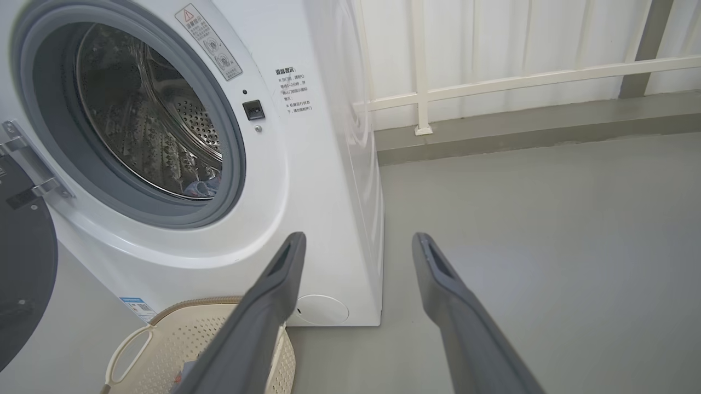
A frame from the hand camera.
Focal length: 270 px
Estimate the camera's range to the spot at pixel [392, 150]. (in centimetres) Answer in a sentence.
The spot at pixel [392, 150] appears at a camera distance of 109.9 centimeters.
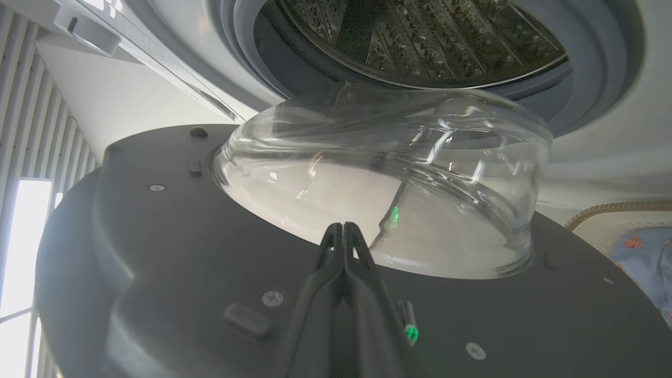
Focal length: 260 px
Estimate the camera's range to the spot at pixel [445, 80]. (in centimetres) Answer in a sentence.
The spot at pixel [445, 80] appears at a camera distance of 33.4 centimeters.
